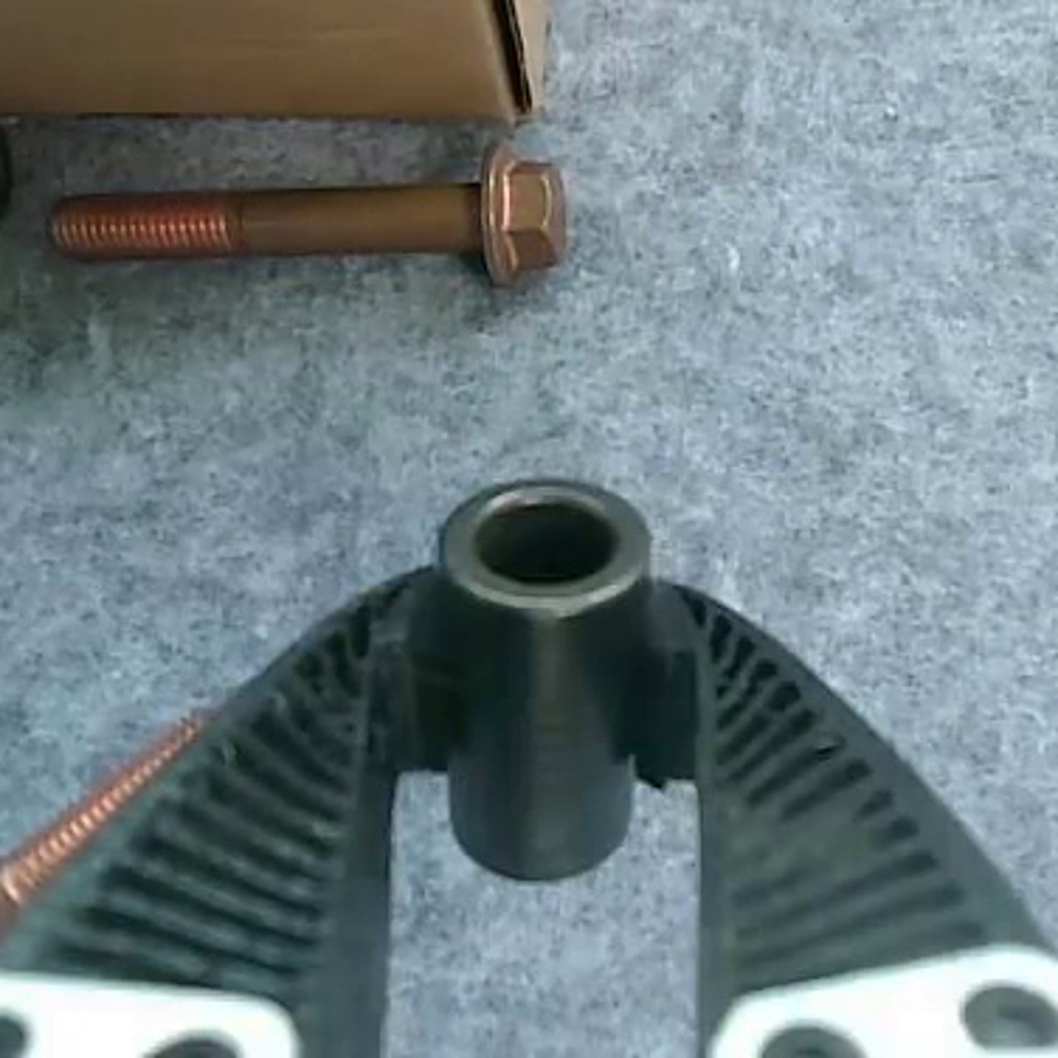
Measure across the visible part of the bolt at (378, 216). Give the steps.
Real size ≈ 7.3 cm
Edges: (52, 216), (564, 216)
Apparent size = 564 - 52 = 512 px
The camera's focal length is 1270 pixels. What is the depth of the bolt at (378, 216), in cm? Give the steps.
Depth = focal length · real size / apparent size = 1270 · 7.3 / 512 = 18.1 cm
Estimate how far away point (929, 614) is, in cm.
17.3
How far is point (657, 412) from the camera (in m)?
0.18
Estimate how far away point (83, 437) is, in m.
0.19
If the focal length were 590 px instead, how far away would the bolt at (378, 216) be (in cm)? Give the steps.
Depth = focal length · real size / apparent size = 590 · 7.3 / 512 = 8.4 cm
